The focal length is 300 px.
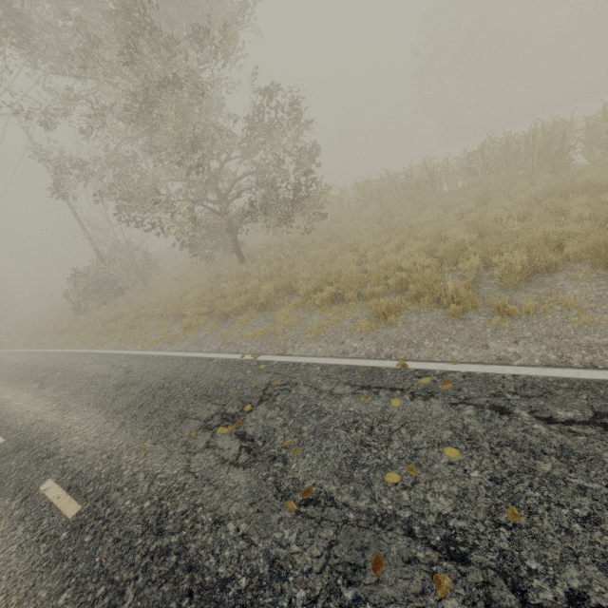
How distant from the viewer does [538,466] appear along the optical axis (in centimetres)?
274

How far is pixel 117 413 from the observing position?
646 centimetres

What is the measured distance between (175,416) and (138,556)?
94.4 inches

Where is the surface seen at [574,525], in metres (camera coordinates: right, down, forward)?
(2.04, 1.67, 2.29)

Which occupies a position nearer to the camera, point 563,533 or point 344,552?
point 563,533

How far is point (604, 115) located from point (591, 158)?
249cm

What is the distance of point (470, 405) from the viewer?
3588mm

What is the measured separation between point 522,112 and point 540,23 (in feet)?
37.0

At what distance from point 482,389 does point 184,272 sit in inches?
782

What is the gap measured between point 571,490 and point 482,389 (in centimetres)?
135

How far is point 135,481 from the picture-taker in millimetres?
4422

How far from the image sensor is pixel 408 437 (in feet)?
11.4

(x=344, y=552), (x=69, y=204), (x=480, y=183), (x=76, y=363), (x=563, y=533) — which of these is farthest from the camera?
(x=69, y=204)

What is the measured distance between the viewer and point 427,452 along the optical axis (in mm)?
3234

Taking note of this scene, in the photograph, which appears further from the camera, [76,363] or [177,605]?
[76,363]

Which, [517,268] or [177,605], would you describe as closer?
[177,605]

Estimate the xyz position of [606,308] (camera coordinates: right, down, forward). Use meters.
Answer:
(4.40, 0.06, 4.42)

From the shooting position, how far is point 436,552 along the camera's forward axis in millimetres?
2439

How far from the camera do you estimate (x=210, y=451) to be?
14.5 feet

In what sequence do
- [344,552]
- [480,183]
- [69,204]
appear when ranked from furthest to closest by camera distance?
[69,204] → [480,183] → [344,552]
